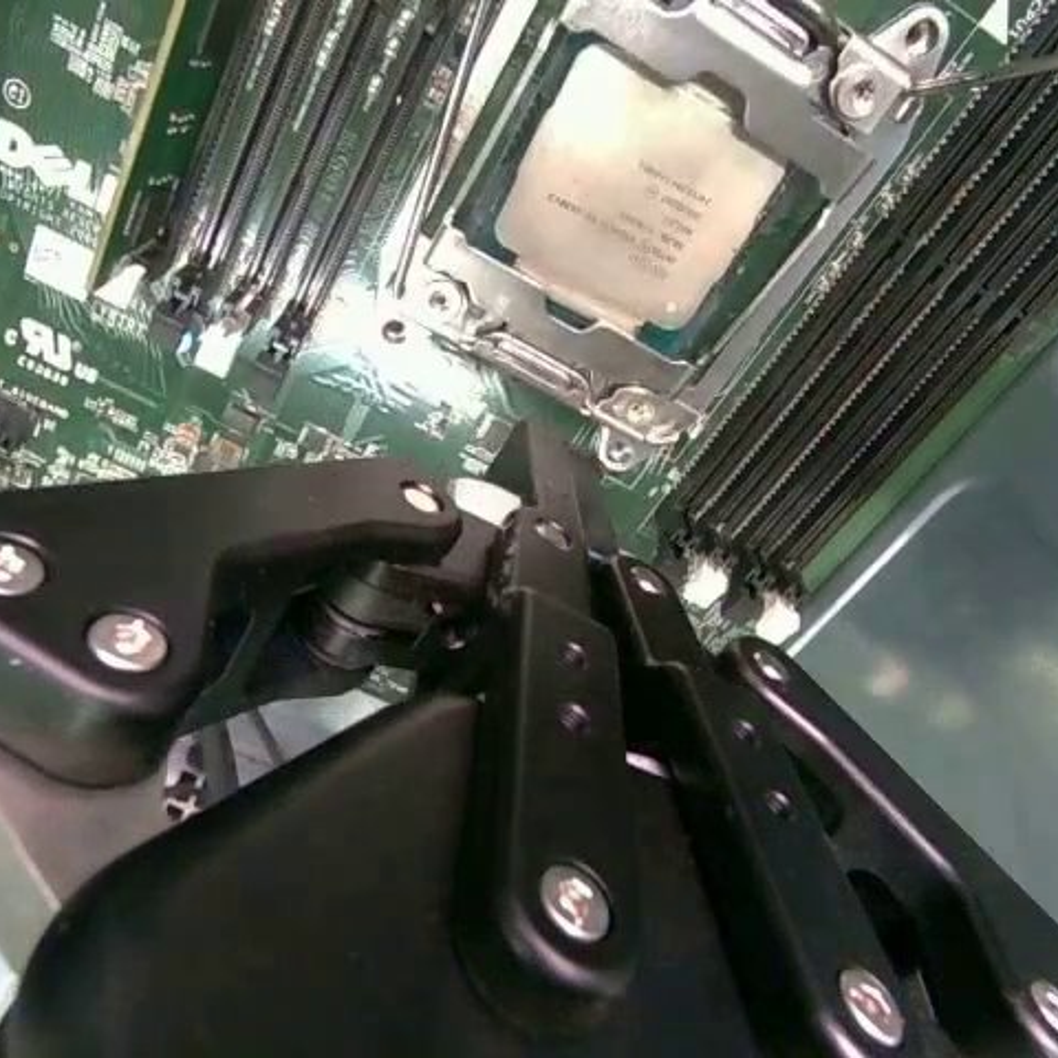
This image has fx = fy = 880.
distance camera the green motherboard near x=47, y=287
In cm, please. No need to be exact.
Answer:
18 cm
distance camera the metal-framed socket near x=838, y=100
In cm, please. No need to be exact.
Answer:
15 cm
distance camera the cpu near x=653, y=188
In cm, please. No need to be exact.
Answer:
16 cm
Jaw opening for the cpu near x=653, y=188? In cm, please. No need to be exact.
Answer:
4 cm
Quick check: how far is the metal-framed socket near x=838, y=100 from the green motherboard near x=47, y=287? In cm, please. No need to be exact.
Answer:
16 cm
